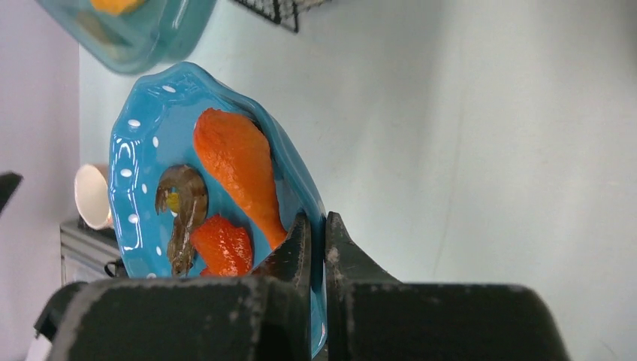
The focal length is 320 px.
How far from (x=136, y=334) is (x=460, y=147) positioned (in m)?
0.320

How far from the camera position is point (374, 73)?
0.340 meters

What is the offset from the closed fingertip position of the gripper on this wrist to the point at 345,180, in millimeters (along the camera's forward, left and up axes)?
(219, -29, 18)

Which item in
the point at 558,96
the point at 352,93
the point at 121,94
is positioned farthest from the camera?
the point at 121,94

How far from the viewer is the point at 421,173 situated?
329 millimetres

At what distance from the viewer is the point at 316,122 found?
1.238 feet

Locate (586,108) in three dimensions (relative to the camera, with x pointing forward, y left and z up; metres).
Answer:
(0.262, -0.217, 0.060)

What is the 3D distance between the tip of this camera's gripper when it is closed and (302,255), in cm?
5.7

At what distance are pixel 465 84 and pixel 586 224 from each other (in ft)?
0.519

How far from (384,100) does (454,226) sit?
5.75 inches

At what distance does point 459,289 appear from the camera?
3.4 centimetres

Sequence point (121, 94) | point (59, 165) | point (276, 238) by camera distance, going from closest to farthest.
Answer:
point (276, 238) → point (121, 94) → point (59, 165)

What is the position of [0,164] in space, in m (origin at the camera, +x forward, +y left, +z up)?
(0.581, 0.582, 0.032)

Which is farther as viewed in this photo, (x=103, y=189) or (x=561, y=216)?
(x=103, y=189)

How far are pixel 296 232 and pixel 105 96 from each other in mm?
612

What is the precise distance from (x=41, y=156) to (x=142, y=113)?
2.019ft

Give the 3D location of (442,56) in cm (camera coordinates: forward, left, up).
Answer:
(30.8, -11.6, 12.0)

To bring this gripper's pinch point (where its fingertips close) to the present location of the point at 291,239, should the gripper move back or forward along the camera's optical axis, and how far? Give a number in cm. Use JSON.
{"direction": "back", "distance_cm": 4.4}

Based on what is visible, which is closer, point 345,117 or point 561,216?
point 561,216

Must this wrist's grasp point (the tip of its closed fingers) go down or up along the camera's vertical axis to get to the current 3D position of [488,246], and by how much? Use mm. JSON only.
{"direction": "down", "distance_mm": 44}

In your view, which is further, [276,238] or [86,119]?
[86,119]

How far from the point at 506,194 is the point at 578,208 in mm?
55

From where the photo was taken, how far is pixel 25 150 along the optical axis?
60.8 cm

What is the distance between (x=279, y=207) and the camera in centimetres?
14.1

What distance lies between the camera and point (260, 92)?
41.0 cm

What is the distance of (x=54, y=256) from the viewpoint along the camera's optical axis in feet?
2.251

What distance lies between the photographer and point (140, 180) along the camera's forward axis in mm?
227
